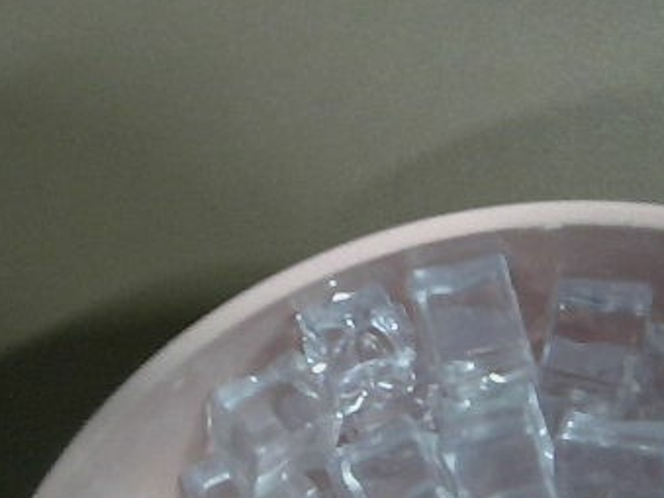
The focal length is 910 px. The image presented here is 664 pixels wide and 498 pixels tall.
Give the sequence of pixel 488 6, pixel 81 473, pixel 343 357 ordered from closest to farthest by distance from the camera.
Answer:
pixel 81 473 → pixel 343 357 → pixel 488 6

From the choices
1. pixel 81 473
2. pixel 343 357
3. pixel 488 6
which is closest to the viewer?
pixel 81 473

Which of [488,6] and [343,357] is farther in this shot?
[488,6]

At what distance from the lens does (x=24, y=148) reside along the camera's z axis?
233 mm

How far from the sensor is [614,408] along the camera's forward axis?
0.194m

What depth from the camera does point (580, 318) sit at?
0.630ft

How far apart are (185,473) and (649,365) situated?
0.341 feet

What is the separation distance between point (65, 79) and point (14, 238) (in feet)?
0.142

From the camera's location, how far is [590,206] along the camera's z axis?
13.6 centimetres

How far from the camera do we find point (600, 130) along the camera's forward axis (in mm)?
233

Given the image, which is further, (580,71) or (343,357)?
(580,71)

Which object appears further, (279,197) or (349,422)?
(279,197)

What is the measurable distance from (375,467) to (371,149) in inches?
3.27

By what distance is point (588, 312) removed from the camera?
19.2 cm

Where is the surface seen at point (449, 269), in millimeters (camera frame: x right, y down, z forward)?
(23, 4, 181)

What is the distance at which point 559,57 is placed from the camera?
0.231 metres

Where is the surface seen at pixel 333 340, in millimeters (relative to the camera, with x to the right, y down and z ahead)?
(0, 19, 186)

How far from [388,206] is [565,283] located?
5.9cm

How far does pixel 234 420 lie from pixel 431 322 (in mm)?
48

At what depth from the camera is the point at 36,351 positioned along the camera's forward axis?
0.238 metres

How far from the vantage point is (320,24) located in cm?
23.0

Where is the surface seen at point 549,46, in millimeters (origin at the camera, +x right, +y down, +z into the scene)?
(55, -51, 231)

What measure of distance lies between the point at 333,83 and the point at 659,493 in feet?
0.402
